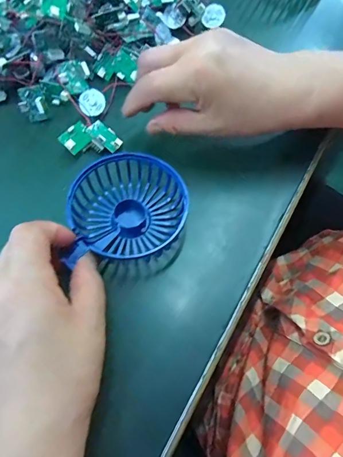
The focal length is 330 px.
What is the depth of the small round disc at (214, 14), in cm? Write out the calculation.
Edges: (213, 3), (213, 28)
True size ≈ 2.6 cm
Size in the image = 28 - 3 = 25 px
Distance = focal length × true size / size in the image = 330 × 2.6 / 25 = 34.3 cm
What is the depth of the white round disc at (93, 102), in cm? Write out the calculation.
Edges: (92, 87), (92, 117)
True size ≈ 2.7 cm
Size in the image = 117 - 87 = 30 px
Distance = focal length × true size / size in the image = 330 × 2.7 / 30 = 29.7 cm
